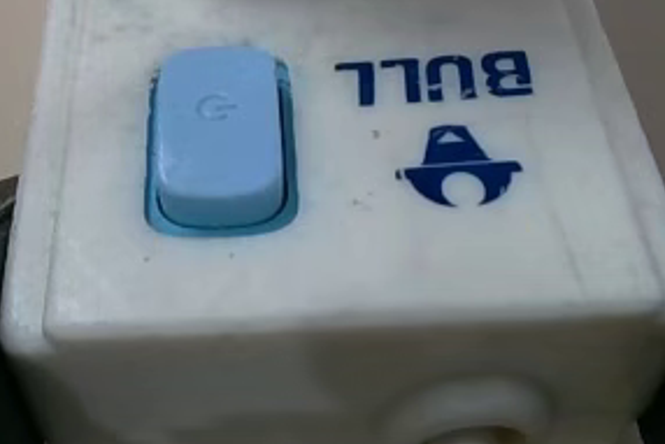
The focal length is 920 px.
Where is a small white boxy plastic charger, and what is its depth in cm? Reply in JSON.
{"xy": [345, 215], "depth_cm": 7.4}
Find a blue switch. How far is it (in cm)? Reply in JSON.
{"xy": [215, 103], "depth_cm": 7.8}
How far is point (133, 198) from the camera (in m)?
0.075
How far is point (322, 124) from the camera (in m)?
0.080
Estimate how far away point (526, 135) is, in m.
0.078
